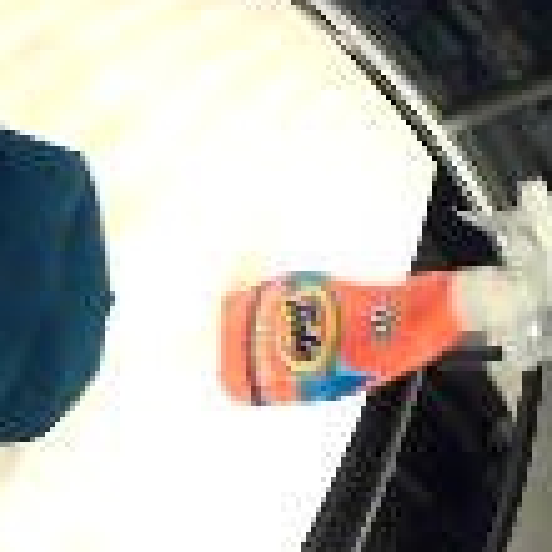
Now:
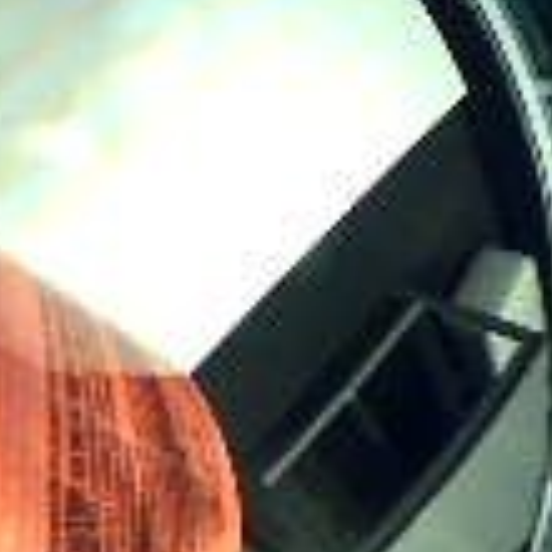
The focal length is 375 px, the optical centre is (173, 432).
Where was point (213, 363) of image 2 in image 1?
hidden
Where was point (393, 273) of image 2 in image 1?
hidden
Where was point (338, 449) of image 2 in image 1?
[398, 521]
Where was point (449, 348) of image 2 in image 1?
[454, 394]
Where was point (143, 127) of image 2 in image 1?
[259, 261]
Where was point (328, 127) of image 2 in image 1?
[375, 233]
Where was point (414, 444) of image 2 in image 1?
[453, 494]
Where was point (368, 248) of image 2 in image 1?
hidden
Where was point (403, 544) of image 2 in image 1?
out of view
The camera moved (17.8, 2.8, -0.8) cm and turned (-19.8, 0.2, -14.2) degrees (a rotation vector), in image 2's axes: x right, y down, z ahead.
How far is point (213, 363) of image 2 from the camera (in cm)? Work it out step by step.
In image 1: hidden, so can't triangulate
Depth ≈ 128.5 cm
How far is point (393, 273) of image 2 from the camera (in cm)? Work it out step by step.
In image 1: hidden, so can't triangulate
Depth ≈ 135.6 cm
